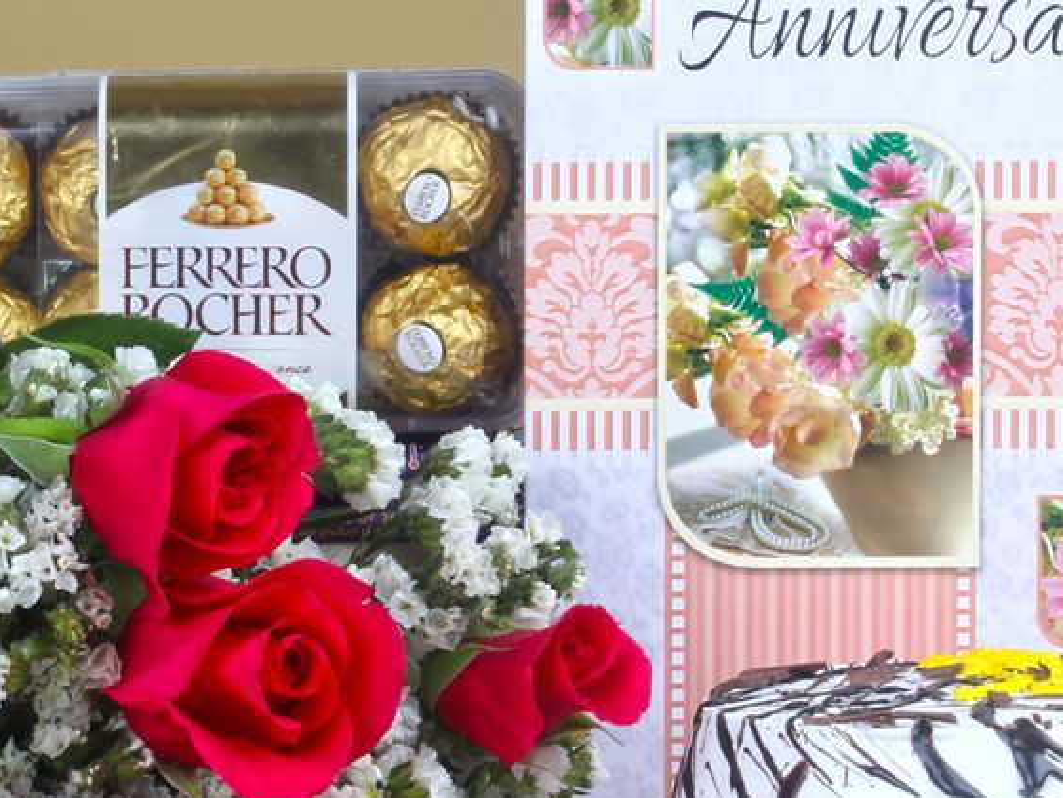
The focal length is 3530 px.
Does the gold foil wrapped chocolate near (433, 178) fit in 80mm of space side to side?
Yes.
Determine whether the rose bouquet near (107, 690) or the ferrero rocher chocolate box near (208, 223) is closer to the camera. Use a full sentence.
Between the rose bouquet near (107, 690) and the ferrero rocher chocolate box near (208, 223), the one closer to the camera is the rose bouquet.
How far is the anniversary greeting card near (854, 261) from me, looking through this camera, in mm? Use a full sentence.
The camera is separated from the anniversary greeting card near (854, 261) by 780mm.
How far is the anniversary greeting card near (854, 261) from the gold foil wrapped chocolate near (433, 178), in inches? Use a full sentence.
The direct distance between the anniversary greeting card near (854, 261) and the gold foil wrapped chocolate near (433, 178) works out to 4.1in.
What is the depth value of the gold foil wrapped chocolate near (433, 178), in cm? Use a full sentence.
The gold foil wrapped chocolate near (433, 178) lies at roughly 82.0cm from the camera.
